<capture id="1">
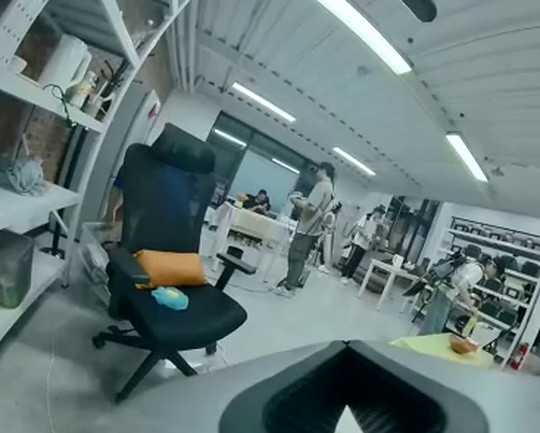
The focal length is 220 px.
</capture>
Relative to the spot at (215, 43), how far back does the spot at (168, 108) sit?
1.34m.
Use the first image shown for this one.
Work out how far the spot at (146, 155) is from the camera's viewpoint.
0.92m.
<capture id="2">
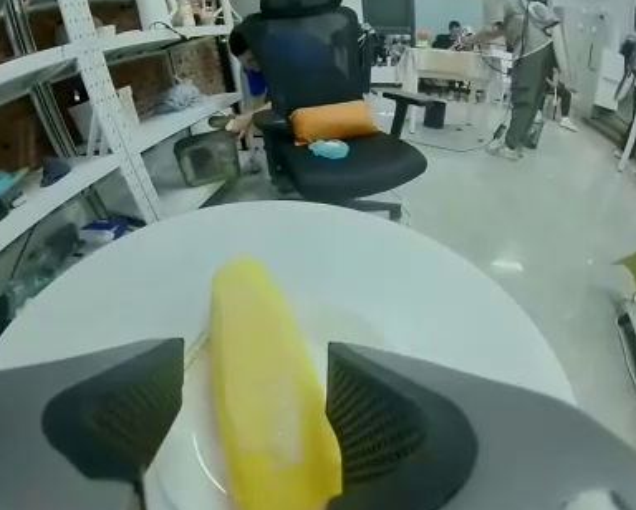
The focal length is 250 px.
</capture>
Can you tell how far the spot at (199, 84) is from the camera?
1.62m.
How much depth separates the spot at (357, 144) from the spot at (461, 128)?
1.34m.
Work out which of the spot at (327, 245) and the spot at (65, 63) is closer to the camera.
The spot at (327, 245).
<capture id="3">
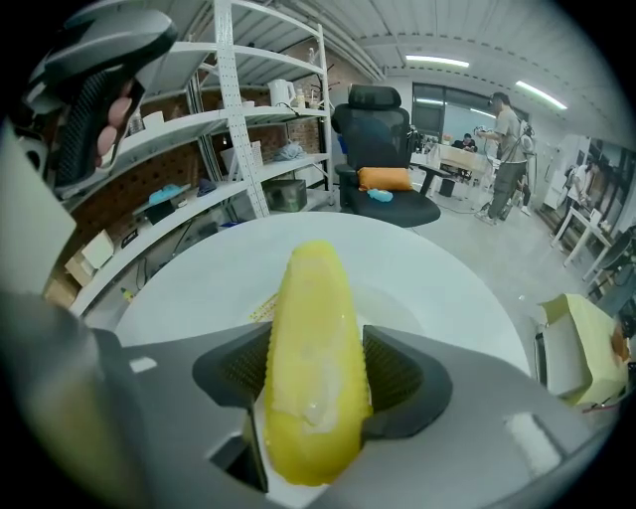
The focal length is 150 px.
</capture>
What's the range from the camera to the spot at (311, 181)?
2.05m.
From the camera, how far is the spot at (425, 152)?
3.32m.
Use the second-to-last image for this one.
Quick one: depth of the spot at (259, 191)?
1.49m.
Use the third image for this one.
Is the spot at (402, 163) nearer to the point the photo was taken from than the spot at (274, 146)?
Yep.
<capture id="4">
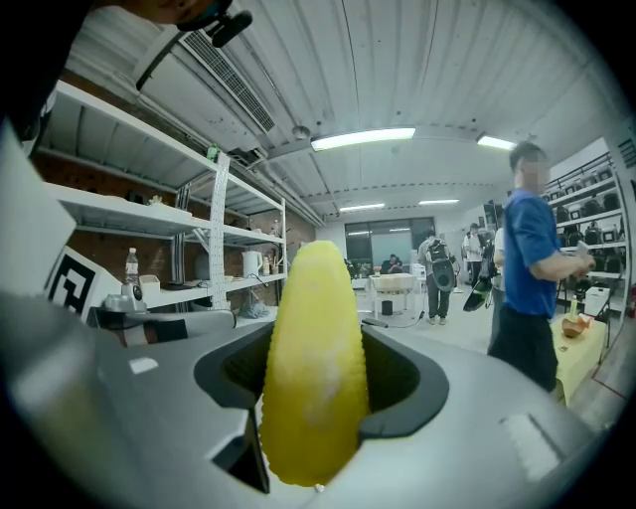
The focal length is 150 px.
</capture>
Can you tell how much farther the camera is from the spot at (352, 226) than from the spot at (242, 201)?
3.63m.
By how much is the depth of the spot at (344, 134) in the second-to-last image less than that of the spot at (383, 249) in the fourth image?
3.95m.
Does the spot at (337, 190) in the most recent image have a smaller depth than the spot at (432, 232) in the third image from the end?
Nope.
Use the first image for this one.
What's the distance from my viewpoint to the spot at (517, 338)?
1.47m.
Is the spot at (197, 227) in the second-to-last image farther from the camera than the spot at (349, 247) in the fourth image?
Nope.
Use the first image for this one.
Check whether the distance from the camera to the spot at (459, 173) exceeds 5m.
Nope.
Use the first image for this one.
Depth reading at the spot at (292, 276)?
2.51m.
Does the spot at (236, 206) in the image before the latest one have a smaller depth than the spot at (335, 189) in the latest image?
Yep.
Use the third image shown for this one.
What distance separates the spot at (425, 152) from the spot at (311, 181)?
3.90m.
